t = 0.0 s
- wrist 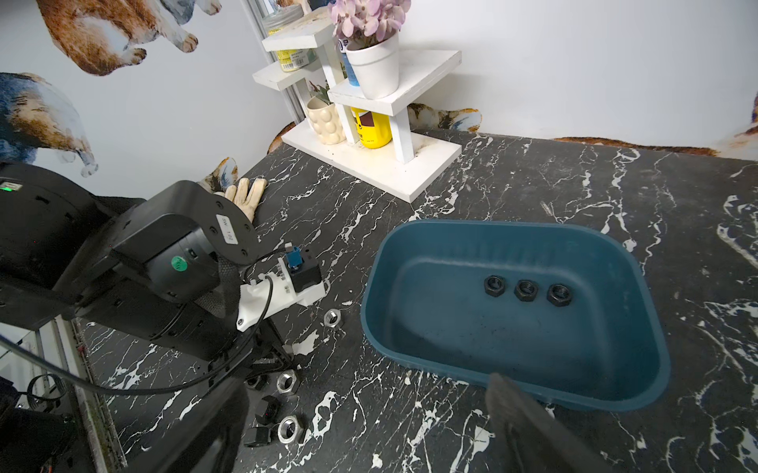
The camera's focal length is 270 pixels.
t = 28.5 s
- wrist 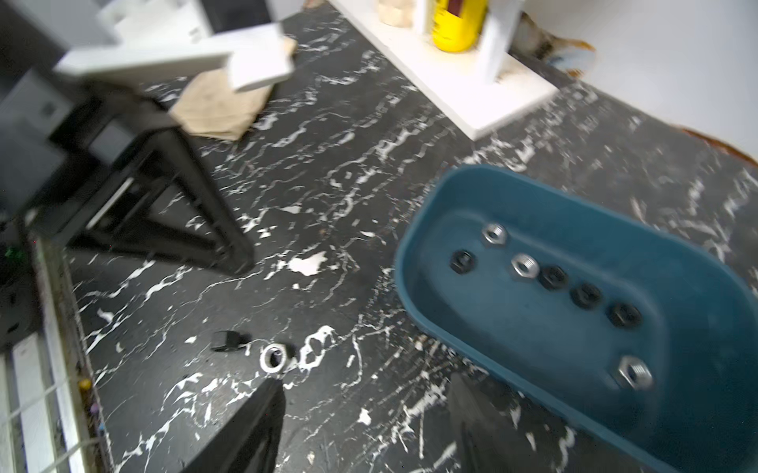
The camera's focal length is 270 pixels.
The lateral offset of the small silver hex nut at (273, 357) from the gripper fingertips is 3.6 inches to the left.
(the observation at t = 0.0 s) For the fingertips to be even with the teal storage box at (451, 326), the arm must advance 6.7 inches.
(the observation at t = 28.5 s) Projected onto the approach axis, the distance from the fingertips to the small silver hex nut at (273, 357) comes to 4.5 inches.
